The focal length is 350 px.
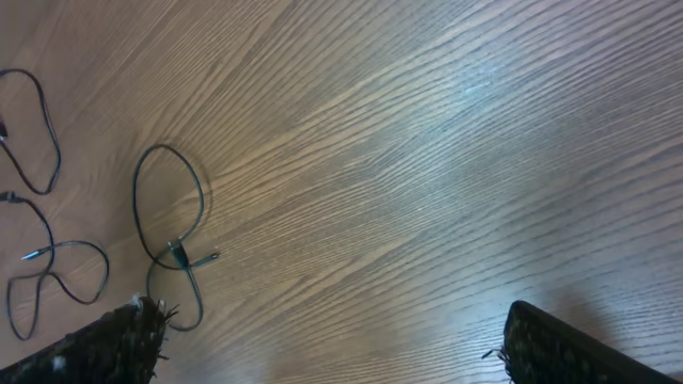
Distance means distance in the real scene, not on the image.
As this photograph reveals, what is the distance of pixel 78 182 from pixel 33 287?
32.5cm

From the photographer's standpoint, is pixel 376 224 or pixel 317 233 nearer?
pixel 376 224

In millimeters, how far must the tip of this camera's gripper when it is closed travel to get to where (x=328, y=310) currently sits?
342

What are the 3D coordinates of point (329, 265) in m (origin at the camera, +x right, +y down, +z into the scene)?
(-0.011, 0.088, 0.405)

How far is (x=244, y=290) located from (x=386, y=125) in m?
0.29

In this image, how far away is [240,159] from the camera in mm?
432

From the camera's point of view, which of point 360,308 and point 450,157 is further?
point 360,308

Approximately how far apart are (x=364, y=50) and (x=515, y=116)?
155 millimetres

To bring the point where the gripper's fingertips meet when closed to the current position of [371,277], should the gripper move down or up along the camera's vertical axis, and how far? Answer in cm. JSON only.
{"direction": "down", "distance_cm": 6.3}

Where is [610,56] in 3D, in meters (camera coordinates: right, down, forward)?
(0.209, -0.103, 0.264)

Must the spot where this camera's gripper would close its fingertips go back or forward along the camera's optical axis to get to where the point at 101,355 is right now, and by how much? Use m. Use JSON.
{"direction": "back", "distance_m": 0.024}

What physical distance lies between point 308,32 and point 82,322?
700 mm

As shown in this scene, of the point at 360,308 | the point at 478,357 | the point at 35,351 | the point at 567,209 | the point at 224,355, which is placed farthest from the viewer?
the point at 35,351

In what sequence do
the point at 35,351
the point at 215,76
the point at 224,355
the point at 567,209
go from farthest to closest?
the point at 35,351
the point at 224,355
the point at 215,76
the point at 567,209

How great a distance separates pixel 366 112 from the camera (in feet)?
1.16

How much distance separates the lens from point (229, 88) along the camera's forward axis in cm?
42.0

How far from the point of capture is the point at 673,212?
26.5 centimetres

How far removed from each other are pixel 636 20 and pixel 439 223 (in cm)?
21.8

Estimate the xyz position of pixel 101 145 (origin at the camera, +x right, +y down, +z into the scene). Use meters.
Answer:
(-0.376, -0.071, 0.546)

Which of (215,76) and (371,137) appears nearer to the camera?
(371,137)

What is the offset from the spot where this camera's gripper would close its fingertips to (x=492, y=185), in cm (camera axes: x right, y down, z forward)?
(14.1, -4.0, 22.1)

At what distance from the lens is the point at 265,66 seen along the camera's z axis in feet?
1.29

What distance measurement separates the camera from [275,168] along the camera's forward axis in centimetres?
41.2

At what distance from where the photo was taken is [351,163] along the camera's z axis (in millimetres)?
370

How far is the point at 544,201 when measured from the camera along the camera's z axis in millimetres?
300

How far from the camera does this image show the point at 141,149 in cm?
50.8

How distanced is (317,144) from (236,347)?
0.32 m
